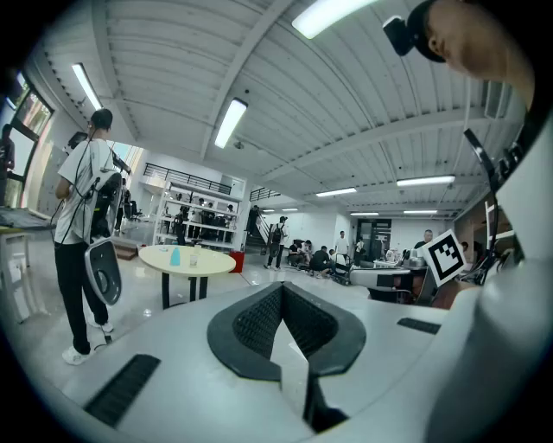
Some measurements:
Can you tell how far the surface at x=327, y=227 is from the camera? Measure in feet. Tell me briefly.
I'd say 17.4 feet.
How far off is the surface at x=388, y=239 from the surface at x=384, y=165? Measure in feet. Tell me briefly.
14.2 feet
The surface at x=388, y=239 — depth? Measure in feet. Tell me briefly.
Roughly 16.1 feet from the viewpoint.
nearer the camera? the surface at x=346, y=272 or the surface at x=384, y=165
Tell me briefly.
It looks like the surface at x=384, y=165 is nearer.
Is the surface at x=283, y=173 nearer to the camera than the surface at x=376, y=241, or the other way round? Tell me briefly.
The surface at x=283, y=173, it seems.
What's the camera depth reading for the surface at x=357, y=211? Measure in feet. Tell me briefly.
17.0 feet, roughly.
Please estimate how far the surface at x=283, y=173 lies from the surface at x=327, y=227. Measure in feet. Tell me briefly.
The distance is about 10.4 feet.
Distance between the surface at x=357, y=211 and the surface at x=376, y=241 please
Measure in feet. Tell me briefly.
Just about 5.8 feet.
